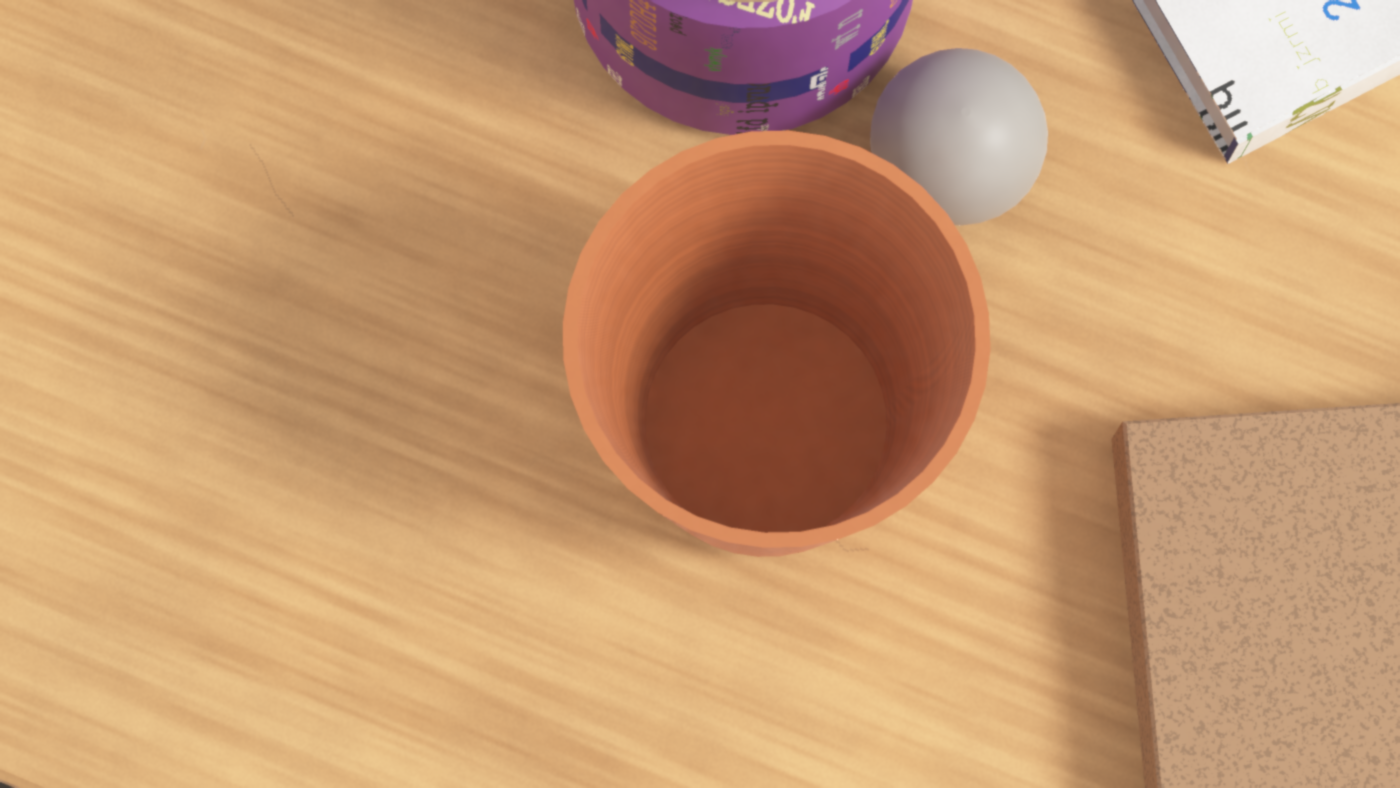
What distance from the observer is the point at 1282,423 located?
775 mm

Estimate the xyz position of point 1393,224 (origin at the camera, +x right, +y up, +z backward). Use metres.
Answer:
(0.159, 0.039, -0.807)

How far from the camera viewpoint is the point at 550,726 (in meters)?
0.781

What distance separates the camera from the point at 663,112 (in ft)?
2.630

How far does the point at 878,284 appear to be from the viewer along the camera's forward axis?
76.0 centimetres

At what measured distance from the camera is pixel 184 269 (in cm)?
80.2

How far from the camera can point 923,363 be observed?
2.473 ft

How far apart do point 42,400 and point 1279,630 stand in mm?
282

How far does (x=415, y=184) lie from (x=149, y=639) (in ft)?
0.394

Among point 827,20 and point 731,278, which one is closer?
point 827,20

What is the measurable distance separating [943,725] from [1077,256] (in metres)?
0.112

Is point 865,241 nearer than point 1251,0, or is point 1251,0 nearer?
point 865,241

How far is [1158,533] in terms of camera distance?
769 millimetres

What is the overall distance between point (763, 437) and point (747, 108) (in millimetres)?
74

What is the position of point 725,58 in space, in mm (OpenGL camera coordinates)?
(5, 71, -748)

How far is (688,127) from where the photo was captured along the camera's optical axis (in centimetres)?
81.0
